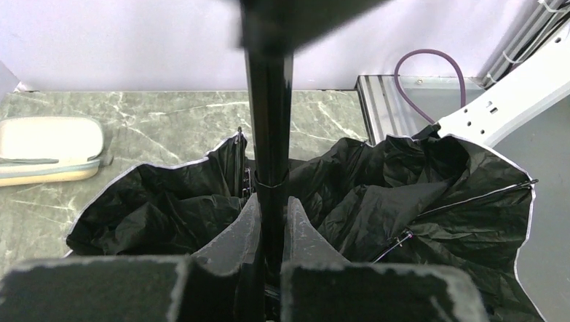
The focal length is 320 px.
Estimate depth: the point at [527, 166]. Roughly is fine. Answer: 57cm
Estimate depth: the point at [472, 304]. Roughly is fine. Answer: 3cm
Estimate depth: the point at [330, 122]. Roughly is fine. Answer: 62cm
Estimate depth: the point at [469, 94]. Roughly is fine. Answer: 67cm
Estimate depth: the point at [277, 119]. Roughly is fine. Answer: 7cm
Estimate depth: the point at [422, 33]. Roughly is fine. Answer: 61cm
